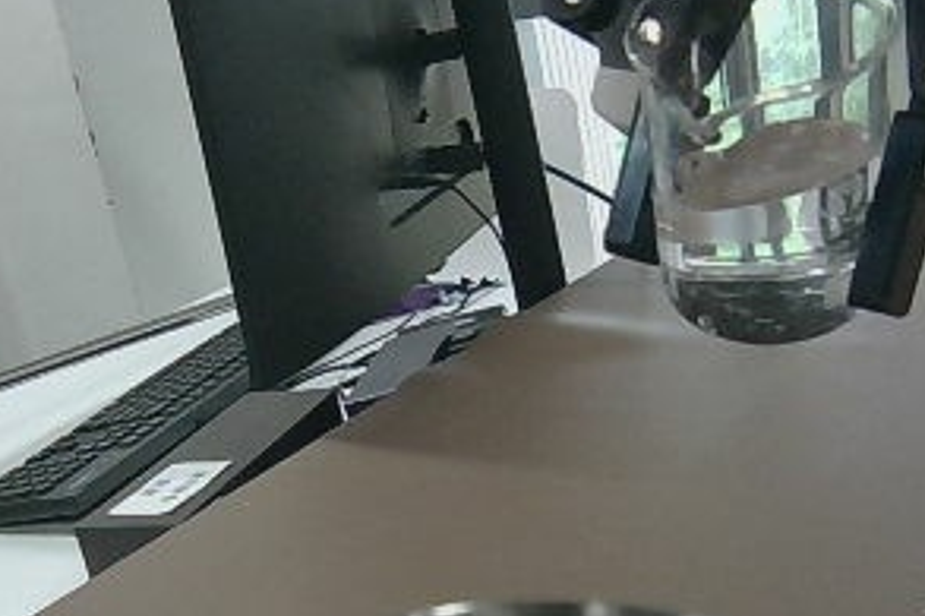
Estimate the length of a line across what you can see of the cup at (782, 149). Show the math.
Actual span ≈ 4.1 cm
Opposite edges: (647, 141), (877, 156)
Span in the image = √((877 − 647)² + (156 − 141)²) = 230 px
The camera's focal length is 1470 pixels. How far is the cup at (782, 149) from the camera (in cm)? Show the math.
Depth = focal length × actual span ÷ span in the image = 1470 × 4.1 ÷ 230 = 26.2 cm
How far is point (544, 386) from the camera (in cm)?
90.0
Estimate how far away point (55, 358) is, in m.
1.413
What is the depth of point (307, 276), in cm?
93.9
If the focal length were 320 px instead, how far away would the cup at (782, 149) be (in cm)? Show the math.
Depth = focal length × actual span ÷ span in the image = 320 × 4.1 ÷ 230 = 5.7 cm
